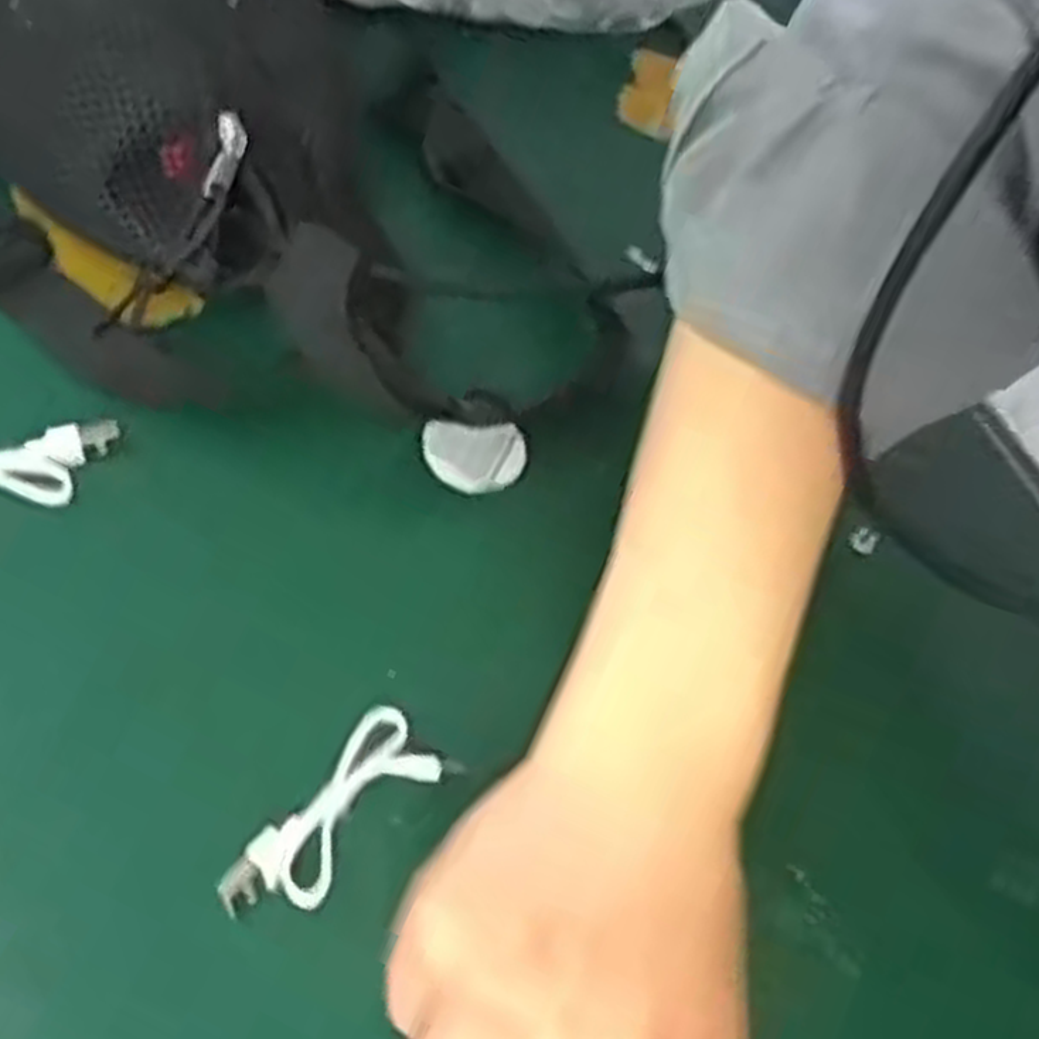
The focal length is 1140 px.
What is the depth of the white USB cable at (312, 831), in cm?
31.3
